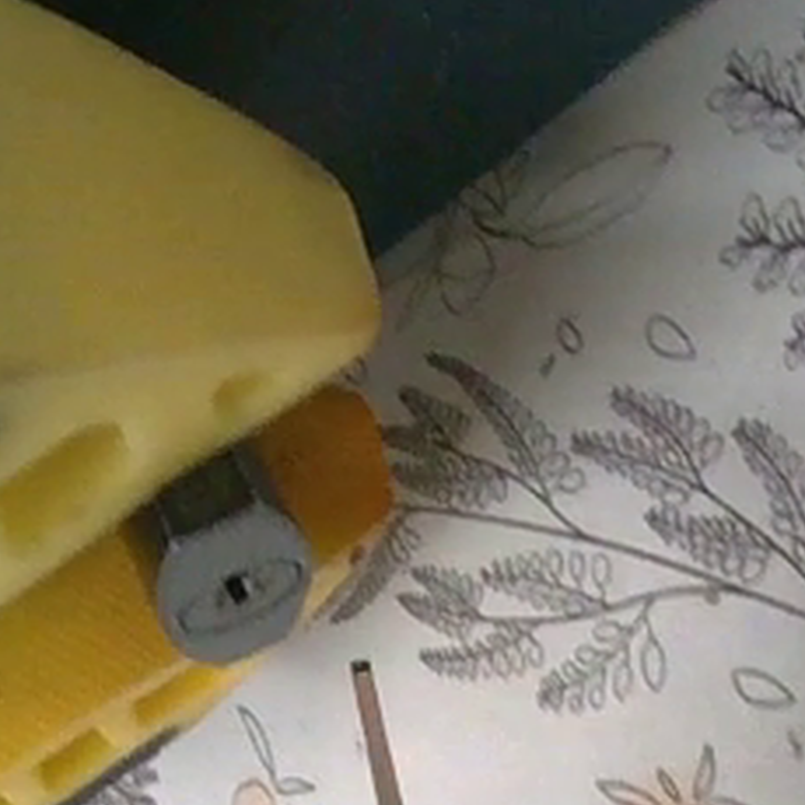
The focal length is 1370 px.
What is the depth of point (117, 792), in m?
0.198
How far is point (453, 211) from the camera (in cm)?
16.4
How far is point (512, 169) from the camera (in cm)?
15.8
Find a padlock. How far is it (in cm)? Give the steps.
Pixel: (232, 561)
Edges: (155, 595), (296, 524)
Size in the image = √((296 − 155)² + (595 − 524)²) = 158 px
True size ≈ 1.2 cm
Distance = focal length × true size ÷ size in the image = 1370 × 1.2 ÷ 158 = 10.4 cm
